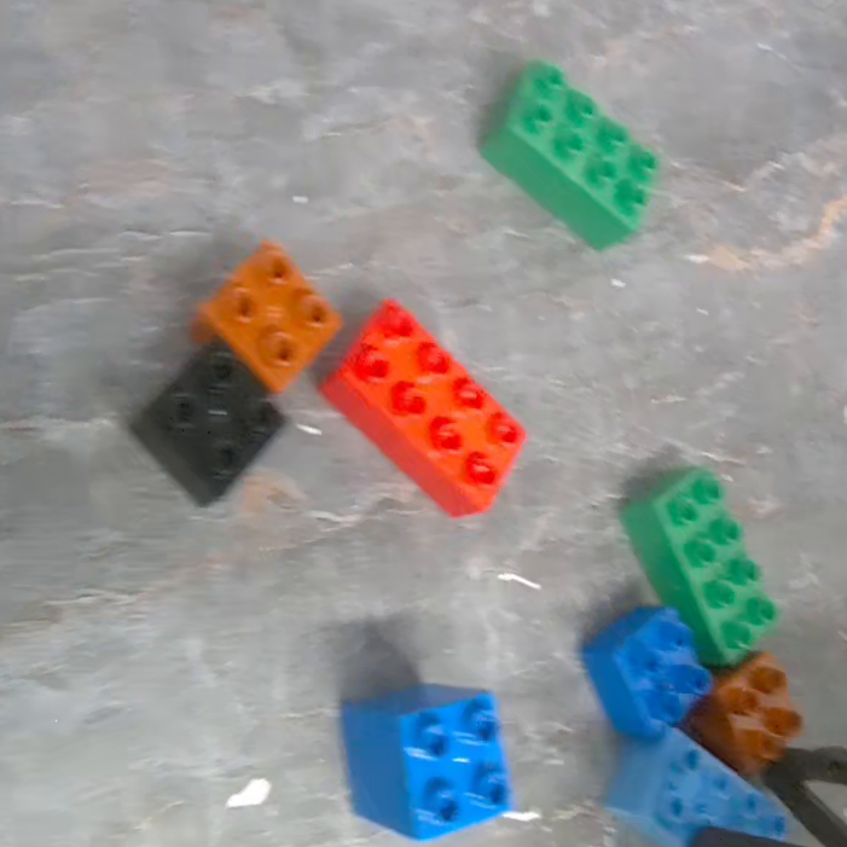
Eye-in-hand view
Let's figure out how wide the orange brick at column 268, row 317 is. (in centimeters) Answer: About 3.1 centimeters.
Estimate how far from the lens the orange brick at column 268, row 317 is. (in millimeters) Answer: About 235 millimeters.
